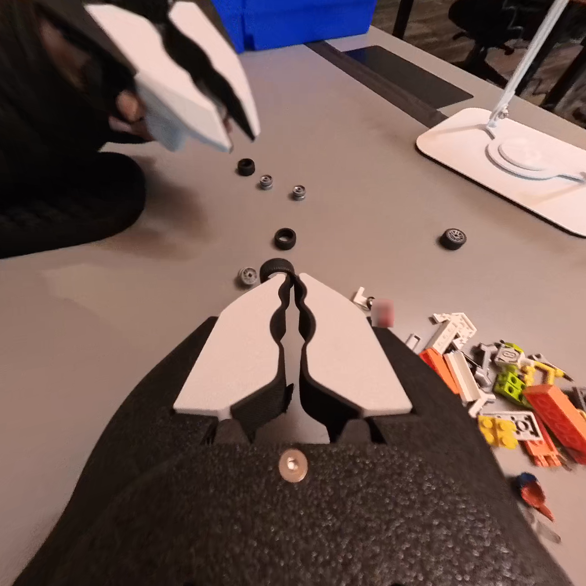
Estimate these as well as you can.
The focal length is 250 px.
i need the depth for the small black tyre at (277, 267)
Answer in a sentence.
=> That's 13.7 cm.
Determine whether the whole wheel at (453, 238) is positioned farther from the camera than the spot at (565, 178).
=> Nope.
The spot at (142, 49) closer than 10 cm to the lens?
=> Nope.
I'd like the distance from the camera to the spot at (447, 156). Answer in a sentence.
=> It's about 31.0 cm away.
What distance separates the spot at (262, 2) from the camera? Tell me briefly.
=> About 42.2 cm from the camera.
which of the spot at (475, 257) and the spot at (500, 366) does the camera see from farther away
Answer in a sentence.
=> That's the spot at (475, 257).
